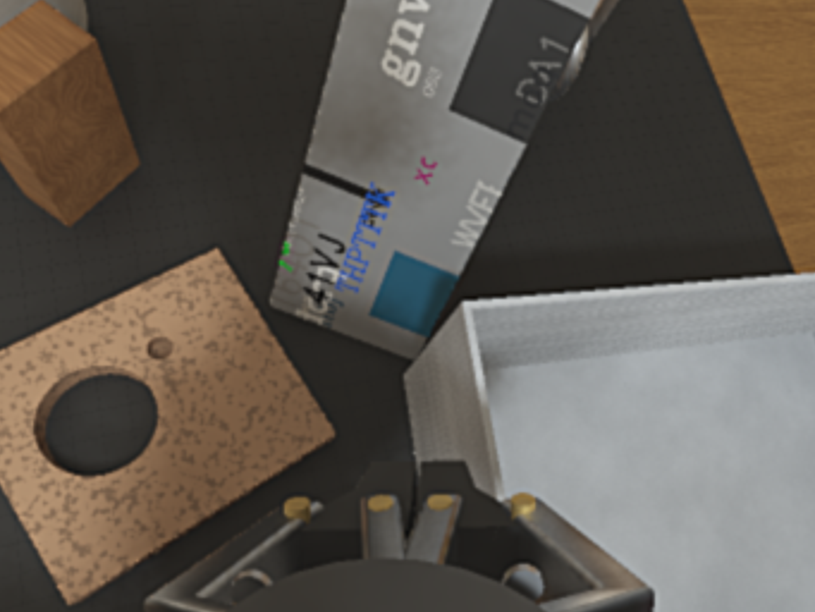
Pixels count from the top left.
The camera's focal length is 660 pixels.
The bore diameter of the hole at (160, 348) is 0.9 cm.
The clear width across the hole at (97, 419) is 4.1 cm.
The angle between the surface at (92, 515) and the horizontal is 0°.
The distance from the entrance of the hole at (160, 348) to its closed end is 0.8 cm.
